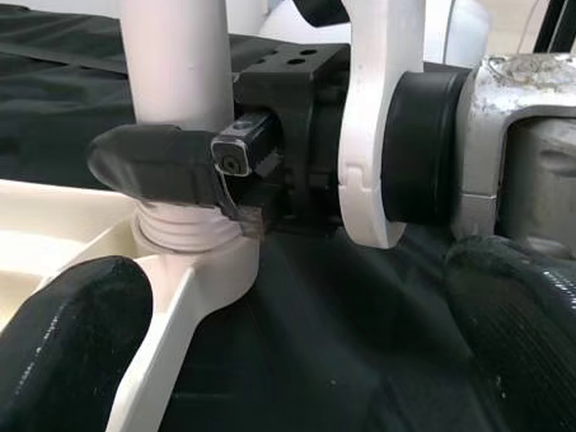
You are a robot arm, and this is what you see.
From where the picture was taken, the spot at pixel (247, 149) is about 139mm away.
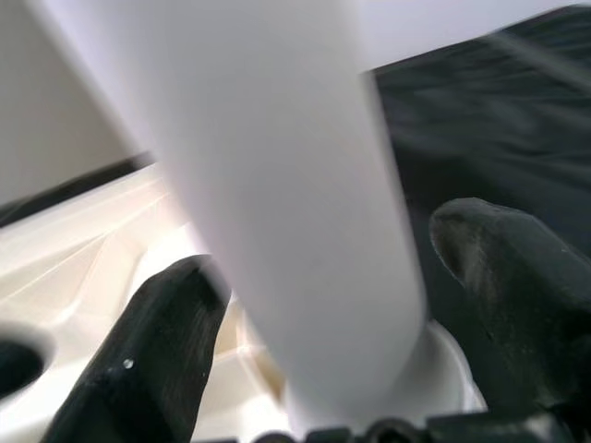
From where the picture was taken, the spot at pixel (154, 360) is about 64mm away.
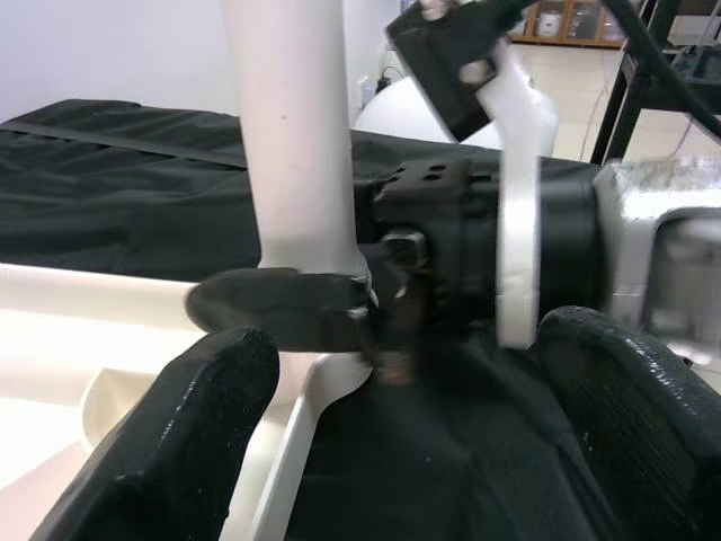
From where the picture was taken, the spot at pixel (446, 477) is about 186mm away.
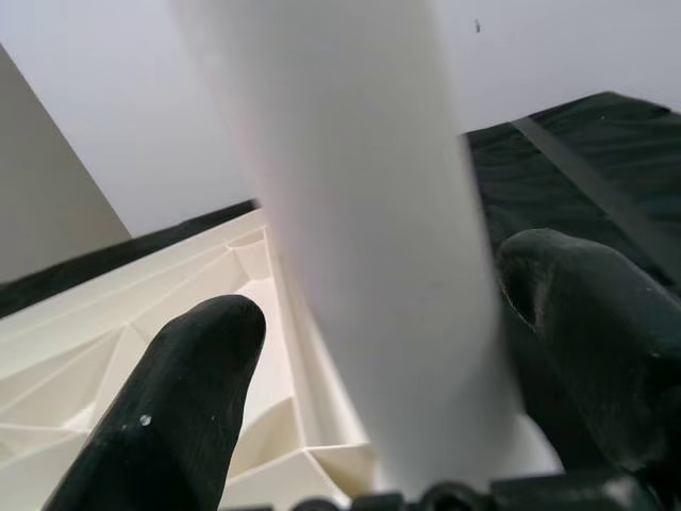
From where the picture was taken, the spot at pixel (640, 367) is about 60mm away.
